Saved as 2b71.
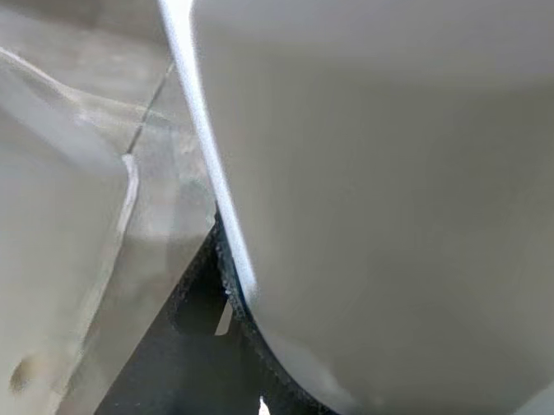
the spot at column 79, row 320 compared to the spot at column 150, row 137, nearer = The spot at column 79, row 320
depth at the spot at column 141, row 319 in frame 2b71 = 32.7 cm
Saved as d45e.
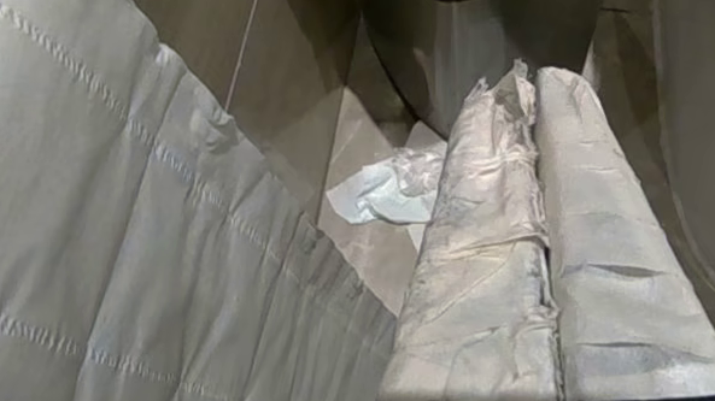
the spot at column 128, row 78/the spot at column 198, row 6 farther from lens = The spot at column 198, row 6
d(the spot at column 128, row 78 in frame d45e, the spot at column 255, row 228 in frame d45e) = 9.6 cm
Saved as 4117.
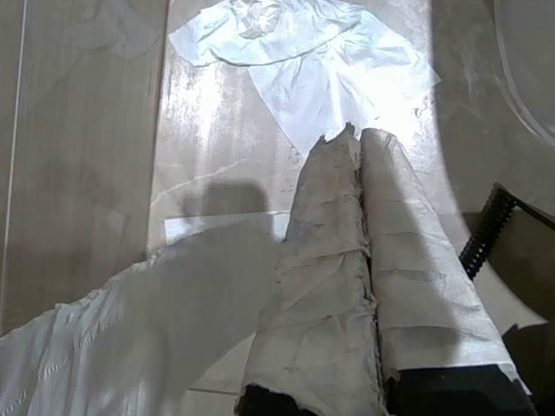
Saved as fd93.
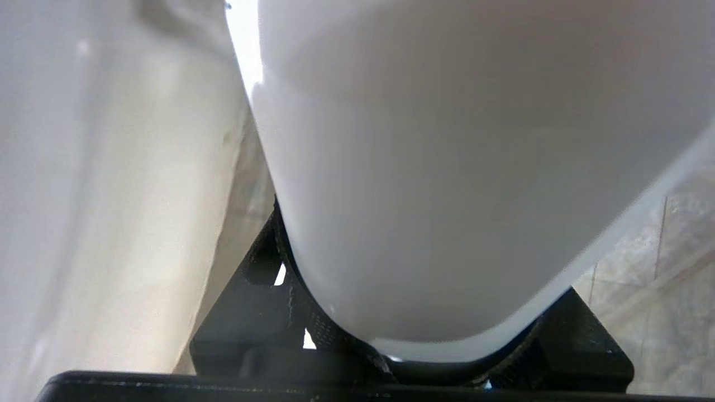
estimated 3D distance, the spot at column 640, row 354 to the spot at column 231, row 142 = 62.7 cm
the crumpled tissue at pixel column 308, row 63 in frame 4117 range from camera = 56.5 cm
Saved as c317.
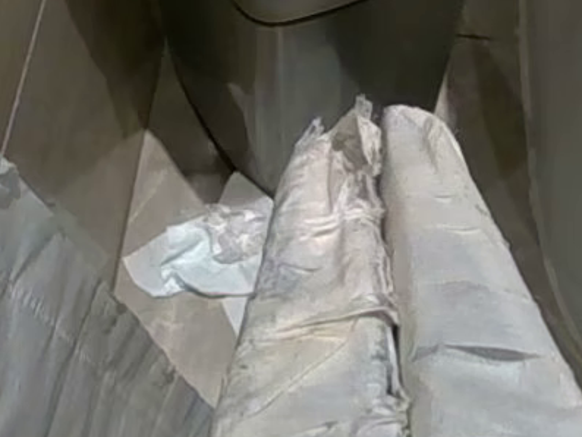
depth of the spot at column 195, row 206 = 77.6 cm
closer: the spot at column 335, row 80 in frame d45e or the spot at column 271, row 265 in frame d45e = The spot at column 271, row 265 in frame d45e
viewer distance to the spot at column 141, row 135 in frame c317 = 79.0 cm
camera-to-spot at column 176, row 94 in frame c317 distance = 82.1 cm
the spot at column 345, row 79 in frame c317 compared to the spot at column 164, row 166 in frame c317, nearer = The spot at column 345, row 79 in frame c317
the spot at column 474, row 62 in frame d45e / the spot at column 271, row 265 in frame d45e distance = 36.4 cm
